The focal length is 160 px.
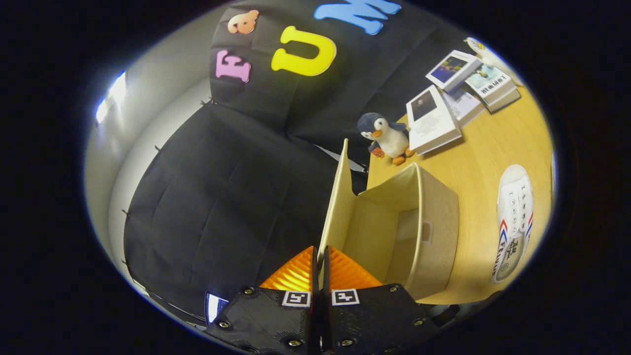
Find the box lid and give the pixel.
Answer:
(337,197)

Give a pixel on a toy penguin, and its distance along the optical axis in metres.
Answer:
(387,135), 0.496 metres

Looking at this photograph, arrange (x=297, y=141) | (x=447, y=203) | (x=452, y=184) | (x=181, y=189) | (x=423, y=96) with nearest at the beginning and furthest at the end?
1. (x=447, y=203)
2. (x=452, y=184)
3. (x=423, y=96)
4. (x=181, y=189)
5. (x=297, y=141)

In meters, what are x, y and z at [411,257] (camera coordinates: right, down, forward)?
(0.220, 0.205, 0.311)

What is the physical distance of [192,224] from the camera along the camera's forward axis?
23.92 inches

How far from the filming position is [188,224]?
1.942ft

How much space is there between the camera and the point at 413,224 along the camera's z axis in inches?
14.22

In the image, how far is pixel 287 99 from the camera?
0.795 metres

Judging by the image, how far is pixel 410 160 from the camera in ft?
1.707

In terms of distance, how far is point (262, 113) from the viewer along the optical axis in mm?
924

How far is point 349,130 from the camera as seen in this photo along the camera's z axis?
3.044 ft

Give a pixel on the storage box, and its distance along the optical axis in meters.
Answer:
(436, 231), 0.190 meters

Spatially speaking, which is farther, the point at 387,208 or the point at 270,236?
the point at 270,236

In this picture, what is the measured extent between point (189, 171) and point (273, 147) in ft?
1.821

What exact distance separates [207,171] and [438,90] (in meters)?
1.149

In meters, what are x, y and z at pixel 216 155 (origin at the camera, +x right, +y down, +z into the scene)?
(-0.605, -0.188, 0.788)

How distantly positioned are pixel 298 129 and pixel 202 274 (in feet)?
3.791

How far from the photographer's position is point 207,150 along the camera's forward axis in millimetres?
768

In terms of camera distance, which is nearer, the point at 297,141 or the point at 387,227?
the point at 387,227

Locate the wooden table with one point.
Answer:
(473, 162)

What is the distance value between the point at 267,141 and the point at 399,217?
89.6cm
